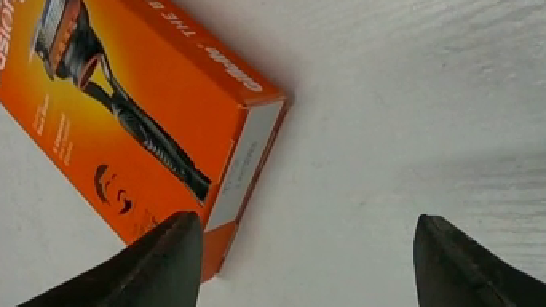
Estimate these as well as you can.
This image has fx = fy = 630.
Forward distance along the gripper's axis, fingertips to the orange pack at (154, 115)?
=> 77mm
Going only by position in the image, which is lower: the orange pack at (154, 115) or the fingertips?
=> the fingertips
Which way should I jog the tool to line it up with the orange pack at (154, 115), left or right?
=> left
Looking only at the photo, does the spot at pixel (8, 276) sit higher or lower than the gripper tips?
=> lower
